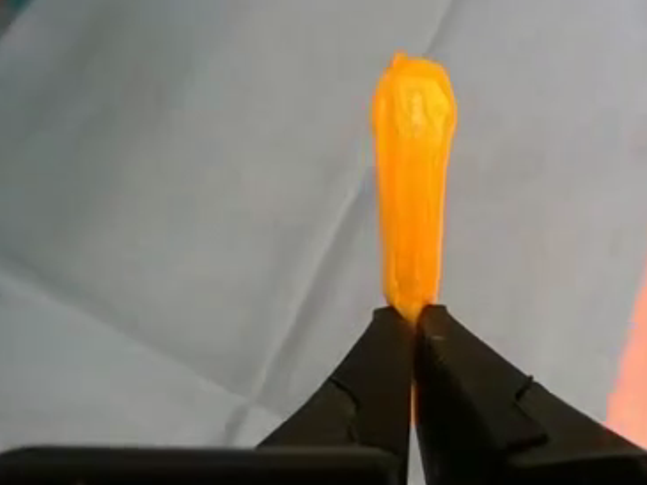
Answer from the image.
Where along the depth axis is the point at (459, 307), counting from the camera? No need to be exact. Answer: Roughly 19 centimetres from the viewpoint.
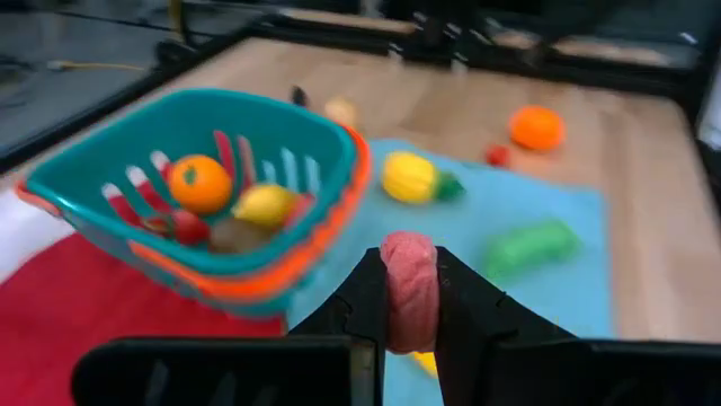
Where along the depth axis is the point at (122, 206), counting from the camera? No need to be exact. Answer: Roughly 32 centimetres from the viewpoint.
